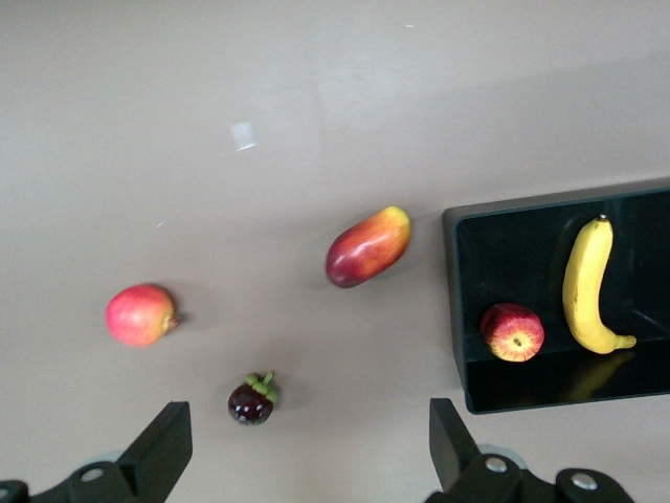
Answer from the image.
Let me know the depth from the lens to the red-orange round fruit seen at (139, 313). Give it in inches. 19.5in.
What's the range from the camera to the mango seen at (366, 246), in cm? 47.0cm.
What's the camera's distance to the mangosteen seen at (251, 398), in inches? 21.3in.
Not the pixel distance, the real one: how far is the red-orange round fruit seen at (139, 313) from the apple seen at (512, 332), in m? 0.455m.
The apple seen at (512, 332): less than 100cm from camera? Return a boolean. True
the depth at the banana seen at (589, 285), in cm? 49.8cm.
